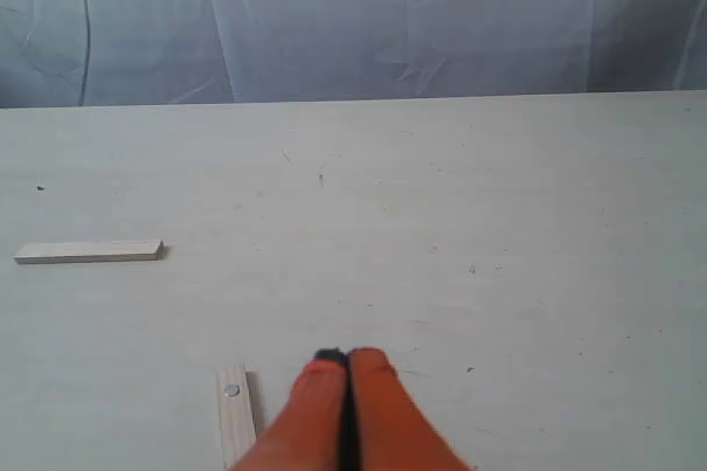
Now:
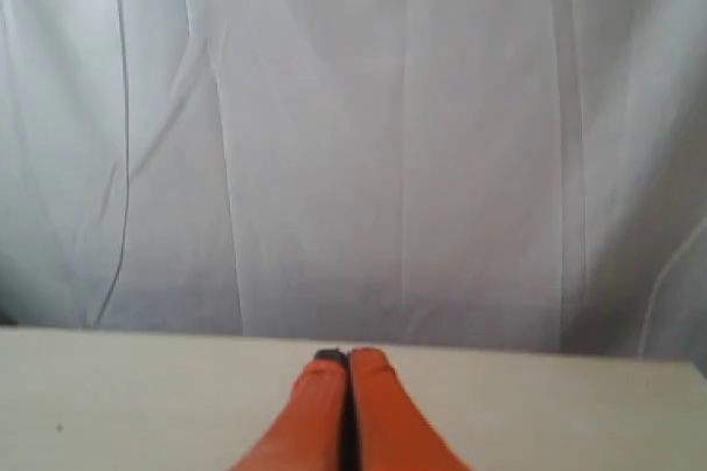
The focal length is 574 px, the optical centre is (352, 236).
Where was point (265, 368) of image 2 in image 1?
[258, 119]
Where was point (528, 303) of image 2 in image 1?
[552, 39]
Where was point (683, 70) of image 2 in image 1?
out of view
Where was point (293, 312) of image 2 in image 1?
[288, 77]
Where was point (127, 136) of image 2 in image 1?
out of view
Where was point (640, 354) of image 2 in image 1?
[678, 85]
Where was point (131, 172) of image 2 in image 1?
out of view
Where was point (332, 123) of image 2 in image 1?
out of view
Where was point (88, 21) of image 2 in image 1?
out of view
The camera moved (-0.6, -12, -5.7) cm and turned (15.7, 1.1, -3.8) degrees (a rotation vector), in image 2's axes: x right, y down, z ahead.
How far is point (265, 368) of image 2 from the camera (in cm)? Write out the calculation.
Same point in image 1: (258, 119)
Lens distortion: small
Corrected for the turn = (258, 119) rotated by (-15.7, -1.1, 3.8) degrees = (251, 271)
Parallax in y = 271 - 368 = -97 px
Pixels from centre = 271 - 236 = 35 px
Depth = (focal length * move down - pixels from centre * move ahead) / parallax = (574 * (-12) - 35 * (-5.7)) / (-97) = (-6888 - (-199.5)) / (-97) = -6688.5 / (-97) = 69.0 cm
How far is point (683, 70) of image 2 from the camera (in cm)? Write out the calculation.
Same point in image 1: out of view, so can't triangulate
Estimated depth ≈ 68.7 cm
